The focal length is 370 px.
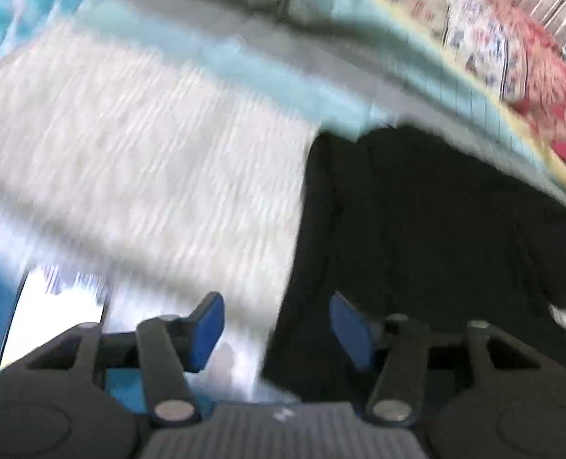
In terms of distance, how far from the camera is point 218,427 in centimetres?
5.7

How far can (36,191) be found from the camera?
270mm

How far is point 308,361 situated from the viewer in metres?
0.262

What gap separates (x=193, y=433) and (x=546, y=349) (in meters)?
0.432

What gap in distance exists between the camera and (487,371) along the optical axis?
69 millimetres

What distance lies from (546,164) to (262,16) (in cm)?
56.9

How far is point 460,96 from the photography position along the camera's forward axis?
52.1 cm

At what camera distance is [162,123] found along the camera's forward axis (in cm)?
35.7

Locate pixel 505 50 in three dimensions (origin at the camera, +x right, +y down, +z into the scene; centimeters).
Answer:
(40.9, -32.6, 52.9)

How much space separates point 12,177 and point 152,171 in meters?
0.138

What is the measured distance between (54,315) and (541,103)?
0.780 meters

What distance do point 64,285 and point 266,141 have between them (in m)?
0.249

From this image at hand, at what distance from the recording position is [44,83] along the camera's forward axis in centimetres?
33.8

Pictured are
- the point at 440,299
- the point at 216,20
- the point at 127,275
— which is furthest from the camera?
the point at 216,20

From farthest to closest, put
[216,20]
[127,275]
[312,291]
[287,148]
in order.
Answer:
[216,20] > [287,148] > [312,291] > [127,275]

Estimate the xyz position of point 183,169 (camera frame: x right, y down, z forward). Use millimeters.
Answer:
(-92, -56, 331)

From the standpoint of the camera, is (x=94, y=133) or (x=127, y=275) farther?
(x=94, y=133)

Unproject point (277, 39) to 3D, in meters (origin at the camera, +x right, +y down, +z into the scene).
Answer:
(-0.009, -0.298, 0.528)

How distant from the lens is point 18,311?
21.2 cm

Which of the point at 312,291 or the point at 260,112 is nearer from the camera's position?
the point at 312,291

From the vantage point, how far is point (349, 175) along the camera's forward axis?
37.6cm

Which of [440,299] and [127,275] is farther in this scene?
[440,299]

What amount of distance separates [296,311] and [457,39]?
542 mm
